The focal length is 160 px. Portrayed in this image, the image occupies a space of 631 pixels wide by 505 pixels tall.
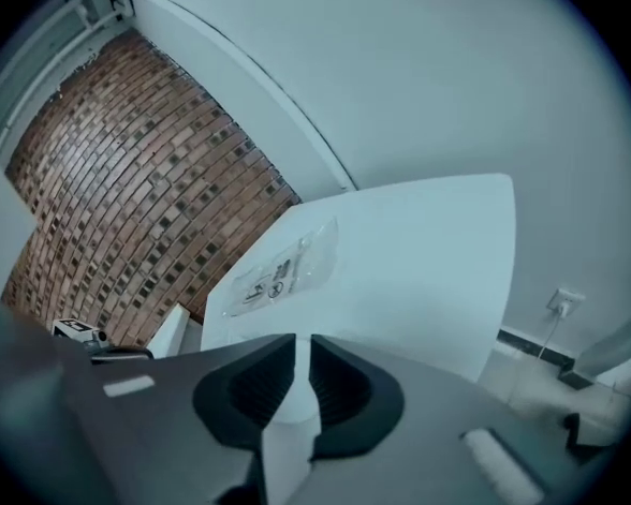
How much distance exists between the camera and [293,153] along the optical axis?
0.59m

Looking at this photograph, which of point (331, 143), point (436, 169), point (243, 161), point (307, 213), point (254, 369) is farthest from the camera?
point (243, 161)

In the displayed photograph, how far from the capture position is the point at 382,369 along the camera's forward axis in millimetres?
62

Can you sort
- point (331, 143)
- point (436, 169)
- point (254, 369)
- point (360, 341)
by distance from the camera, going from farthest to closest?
point (331, 143)
point (436, 169)
point (360, 341)
point (254, 369)

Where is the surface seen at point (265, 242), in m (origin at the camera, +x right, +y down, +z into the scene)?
(-0.199, -0.039, 0.629)

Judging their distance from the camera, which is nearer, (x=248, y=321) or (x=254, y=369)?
(x=254, y=369)

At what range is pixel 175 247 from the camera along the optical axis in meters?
0.61

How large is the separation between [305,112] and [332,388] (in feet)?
1.91

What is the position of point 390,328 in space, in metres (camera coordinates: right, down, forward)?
(0.074, 0.075, 0.145)

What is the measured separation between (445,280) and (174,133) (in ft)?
3.43

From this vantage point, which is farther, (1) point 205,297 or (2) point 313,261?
(1) point 205,297

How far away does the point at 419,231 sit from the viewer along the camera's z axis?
0.673 feet

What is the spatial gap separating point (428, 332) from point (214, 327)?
0.48 meters

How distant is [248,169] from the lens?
0.72m

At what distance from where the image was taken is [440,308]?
12.7cm

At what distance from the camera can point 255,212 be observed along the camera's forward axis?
2.569ft

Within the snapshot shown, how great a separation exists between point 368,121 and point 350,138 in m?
0.08

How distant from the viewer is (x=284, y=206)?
33.58 inches

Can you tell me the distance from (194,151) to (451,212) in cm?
93.8

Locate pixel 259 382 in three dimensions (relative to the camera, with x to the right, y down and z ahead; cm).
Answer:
(-2.8, 6.6, 6.6)

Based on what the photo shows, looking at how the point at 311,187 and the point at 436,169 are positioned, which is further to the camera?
the point at 311,187

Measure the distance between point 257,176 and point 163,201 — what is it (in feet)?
1.53

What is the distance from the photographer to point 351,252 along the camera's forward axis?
266 mm
